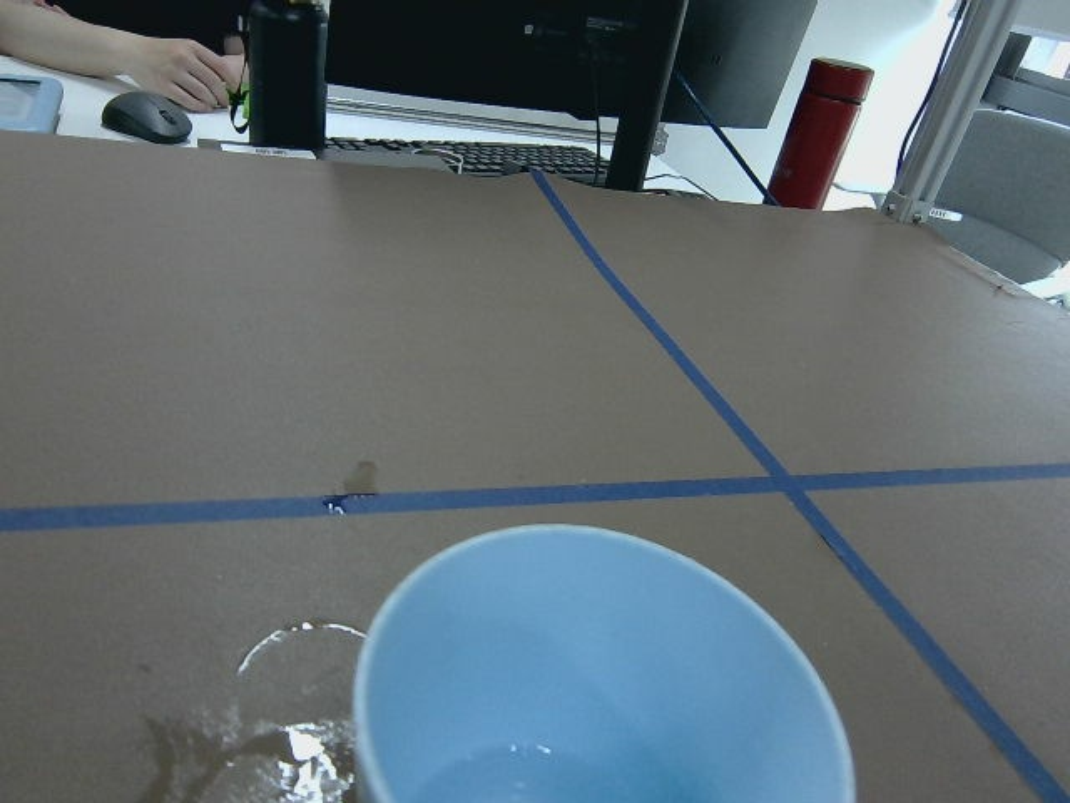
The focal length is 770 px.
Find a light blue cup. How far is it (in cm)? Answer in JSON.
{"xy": [552, 661], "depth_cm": 16.2}
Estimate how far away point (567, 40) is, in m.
0.722
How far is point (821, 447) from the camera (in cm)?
36.5
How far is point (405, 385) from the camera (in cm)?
34.3
